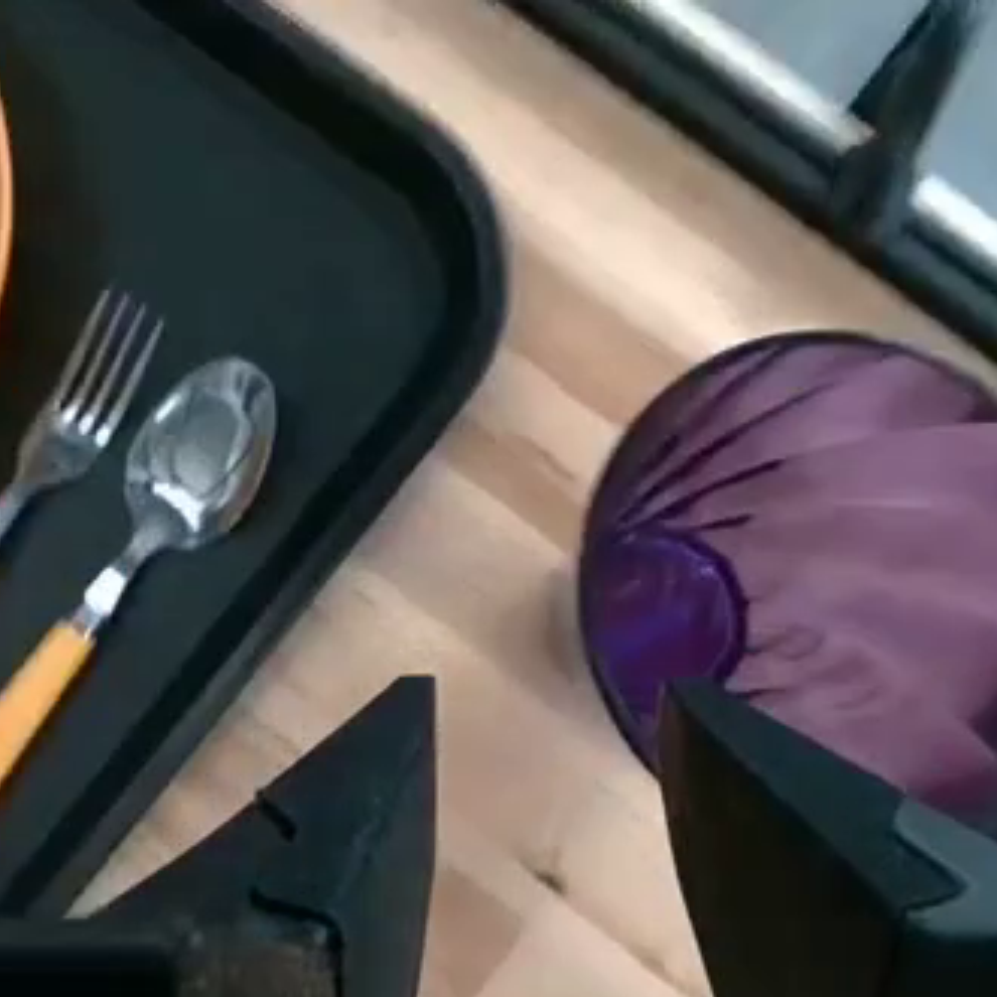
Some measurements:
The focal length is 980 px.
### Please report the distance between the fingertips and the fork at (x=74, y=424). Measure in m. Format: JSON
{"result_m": 0.259}

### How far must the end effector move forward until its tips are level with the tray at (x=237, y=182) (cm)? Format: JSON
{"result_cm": 26.2}

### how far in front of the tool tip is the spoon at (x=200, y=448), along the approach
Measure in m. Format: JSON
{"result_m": 0.204}

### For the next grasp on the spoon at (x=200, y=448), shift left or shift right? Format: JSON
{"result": "left"}

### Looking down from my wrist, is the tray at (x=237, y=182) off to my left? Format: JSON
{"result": true}

